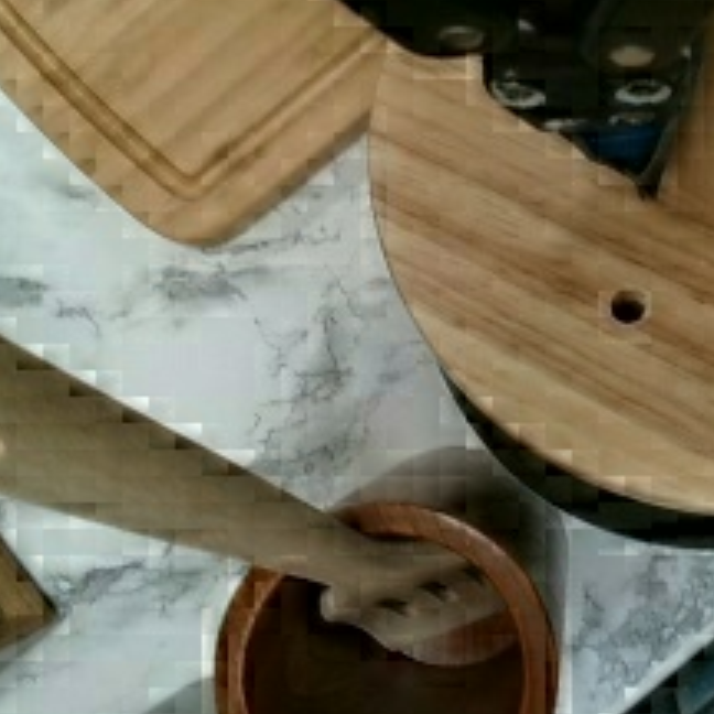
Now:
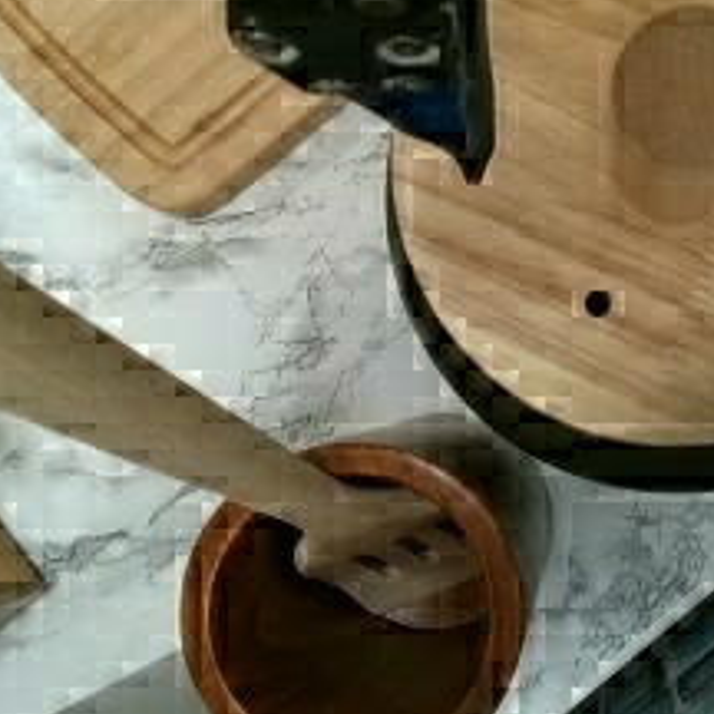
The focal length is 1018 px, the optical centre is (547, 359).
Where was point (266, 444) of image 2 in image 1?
[317, 520]
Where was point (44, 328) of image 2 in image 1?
[118, 440]
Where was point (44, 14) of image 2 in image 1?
[57, 41]
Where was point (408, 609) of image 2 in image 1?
[427, 645]
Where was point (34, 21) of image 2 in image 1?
[47, 47]
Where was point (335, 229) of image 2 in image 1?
[351, 260]
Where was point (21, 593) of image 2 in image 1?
[35, 626]
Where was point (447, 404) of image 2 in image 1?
[465, 437]
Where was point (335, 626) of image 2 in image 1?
[356, 667]
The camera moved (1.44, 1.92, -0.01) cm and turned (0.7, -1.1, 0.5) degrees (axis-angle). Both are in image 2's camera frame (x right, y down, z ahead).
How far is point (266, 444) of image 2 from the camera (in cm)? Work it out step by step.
Same point in image 1: (317, 520)
Lens distortion: small
With the camera's turn undone = (317, 520) rotated by (-0.7, 1.1, -0.5) degrees = (338, 534)
Shift in y = 534 - 444 = 90 px
Pixels from centre = 534 - 359 = 175 px
Depth = (focal length * move down - pixels from centre * move ahead) / shift = (1018 * 1.92 - 175 * (-0.01)) / 90 = (1954.56 - (-1.75)) / 90 = 1956.31 / 90 = 21.7 cm
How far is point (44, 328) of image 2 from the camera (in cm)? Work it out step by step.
Same point in image 1: (118, 440)
Lens distortion: small
With the camera's turn undone = (118, 440) rotated by (-0.7, 1.1, -0.5) degrees = (141, 455)
Shift in y = 455 - 328 = 127 px
Pixels from centre = 455 - 359 = 96 px
Depth = (focal length * move down - pixels from centre * move ahead) / shift = (1018 * 1.92 - 96 * (-0.01)) / 127 = (1954.56 - (-0.96)) / 127 = 1955.52 / 127 = 15.4 cm
